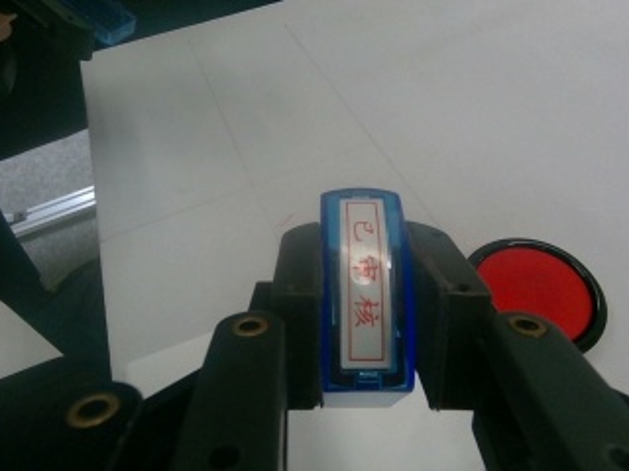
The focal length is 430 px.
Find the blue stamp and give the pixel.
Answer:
(364,295)

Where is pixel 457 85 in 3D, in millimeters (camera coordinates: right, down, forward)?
(113, -119, 333)

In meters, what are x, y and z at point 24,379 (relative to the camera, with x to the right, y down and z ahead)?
(-0.169, 0.084, 0.250)

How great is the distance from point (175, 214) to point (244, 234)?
54 millimetres

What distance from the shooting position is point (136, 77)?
15.53 inches

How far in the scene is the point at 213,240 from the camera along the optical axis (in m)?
0.27

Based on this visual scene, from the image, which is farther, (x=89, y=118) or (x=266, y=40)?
(x=266, y=40)

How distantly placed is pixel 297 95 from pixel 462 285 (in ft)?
1.00

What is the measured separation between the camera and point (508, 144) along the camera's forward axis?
28.9 cm

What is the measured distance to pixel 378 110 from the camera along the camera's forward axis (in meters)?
0.33

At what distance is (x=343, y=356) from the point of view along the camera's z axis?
0.08 meters

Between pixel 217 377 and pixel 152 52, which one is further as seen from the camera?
pixel 152 52

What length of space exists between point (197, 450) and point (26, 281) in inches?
19.71

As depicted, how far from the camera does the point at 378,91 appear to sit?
1.119 feet

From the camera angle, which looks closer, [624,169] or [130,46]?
[624,169]

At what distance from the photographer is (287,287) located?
7.7 cm

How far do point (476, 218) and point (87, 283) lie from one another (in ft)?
1.12

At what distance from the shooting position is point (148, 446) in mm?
61
